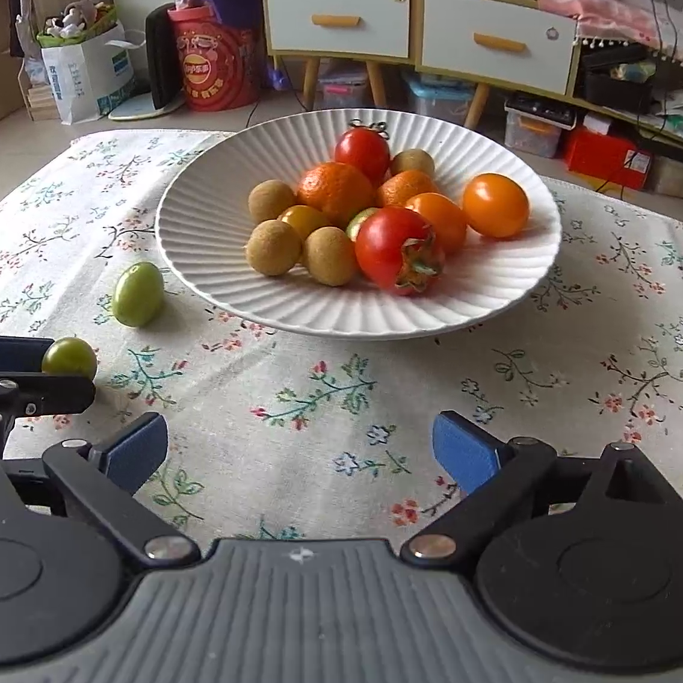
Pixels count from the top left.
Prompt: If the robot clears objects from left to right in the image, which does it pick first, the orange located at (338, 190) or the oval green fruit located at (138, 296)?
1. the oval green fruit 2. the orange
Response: 1

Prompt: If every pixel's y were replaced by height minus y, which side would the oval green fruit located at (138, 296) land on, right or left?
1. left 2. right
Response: 1

